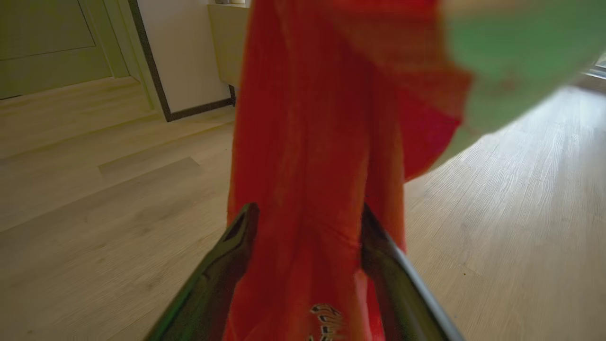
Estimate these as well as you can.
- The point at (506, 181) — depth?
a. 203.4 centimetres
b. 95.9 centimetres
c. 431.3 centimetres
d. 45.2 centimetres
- b
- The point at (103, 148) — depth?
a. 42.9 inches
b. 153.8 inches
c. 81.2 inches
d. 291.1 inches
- a
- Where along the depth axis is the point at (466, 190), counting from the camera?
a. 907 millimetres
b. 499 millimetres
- a
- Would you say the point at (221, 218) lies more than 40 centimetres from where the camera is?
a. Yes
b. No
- a
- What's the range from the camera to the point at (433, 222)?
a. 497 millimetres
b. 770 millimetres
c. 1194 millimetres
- b
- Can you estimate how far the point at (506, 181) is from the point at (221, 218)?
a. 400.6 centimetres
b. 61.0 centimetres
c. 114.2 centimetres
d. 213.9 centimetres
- c
